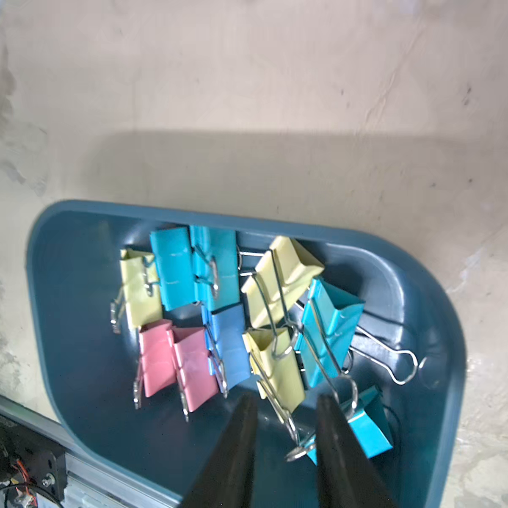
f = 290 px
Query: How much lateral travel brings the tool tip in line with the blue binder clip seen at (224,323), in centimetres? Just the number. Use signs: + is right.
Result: -4.3
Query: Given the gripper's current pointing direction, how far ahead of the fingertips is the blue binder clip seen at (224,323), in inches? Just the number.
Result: 3.5
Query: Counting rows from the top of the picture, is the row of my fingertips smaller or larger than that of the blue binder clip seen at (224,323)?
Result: larger
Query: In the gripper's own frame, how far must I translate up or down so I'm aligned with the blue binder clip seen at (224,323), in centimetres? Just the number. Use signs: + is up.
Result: -3.9
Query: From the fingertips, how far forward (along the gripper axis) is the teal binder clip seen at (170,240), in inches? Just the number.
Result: 4.6
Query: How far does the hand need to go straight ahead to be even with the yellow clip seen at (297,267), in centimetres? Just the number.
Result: 8.9
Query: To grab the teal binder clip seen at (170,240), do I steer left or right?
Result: left
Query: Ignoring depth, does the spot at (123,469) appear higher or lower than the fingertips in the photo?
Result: lower
